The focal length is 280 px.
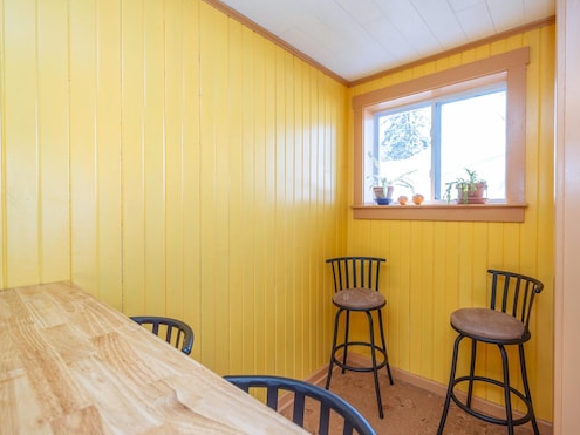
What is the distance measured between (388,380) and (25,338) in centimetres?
224

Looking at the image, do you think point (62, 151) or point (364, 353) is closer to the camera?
point (62, 151)

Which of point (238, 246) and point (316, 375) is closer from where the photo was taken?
point (238, 246)

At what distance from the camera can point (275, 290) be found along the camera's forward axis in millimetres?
1912

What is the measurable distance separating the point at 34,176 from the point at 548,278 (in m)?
2.55

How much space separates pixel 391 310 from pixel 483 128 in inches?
60.0

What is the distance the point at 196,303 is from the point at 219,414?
117 centimetres

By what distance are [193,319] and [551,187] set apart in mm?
2145

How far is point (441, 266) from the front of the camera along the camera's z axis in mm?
1971

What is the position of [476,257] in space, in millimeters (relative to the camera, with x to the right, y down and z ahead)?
(1276, 273, 1819)

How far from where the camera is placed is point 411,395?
1.95 m

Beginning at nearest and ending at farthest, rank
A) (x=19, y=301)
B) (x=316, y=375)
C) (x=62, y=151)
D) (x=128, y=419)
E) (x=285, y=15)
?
1. (x=128, y=419)
2. (x=19, y=301)
3. (x=62, y=151)
4. (x=285, y=15)
5. (x=316, y=375)

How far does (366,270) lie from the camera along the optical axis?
7.73 feet

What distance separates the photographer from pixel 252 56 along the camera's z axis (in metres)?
1.79

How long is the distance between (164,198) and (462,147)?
2.02 m

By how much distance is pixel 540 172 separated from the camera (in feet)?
5.24

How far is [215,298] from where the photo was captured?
159 cm

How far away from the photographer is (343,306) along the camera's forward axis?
1.86 meters

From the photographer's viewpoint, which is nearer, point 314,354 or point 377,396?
point 377,396

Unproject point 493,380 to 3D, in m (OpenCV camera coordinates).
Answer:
(1.28, 1.02, 1.63)

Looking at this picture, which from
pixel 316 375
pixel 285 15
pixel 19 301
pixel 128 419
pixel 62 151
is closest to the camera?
pixel 128 419

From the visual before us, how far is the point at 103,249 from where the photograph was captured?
1.24 m

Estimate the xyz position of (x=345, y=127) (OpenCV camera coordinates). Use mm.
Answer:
(515, -809, 2561)
